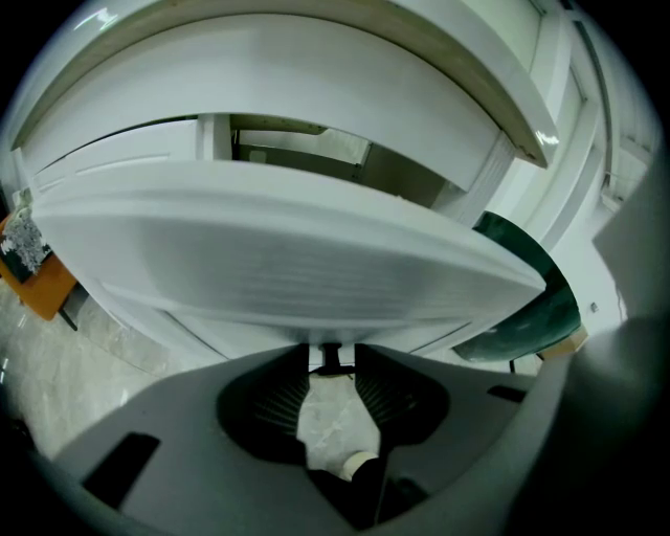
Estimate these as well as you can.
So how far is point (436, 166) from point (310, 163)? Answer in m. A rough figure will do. 0.49 m
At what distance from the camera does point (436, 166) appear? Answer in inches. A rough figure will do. 5 in
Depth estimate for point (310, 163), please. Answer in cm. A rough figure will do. 50 cm
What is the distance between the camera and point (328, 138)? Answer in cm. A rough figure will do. 49 cm
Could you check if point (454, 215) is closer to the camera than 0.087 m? nope
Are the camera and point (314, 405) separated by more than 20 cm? yep
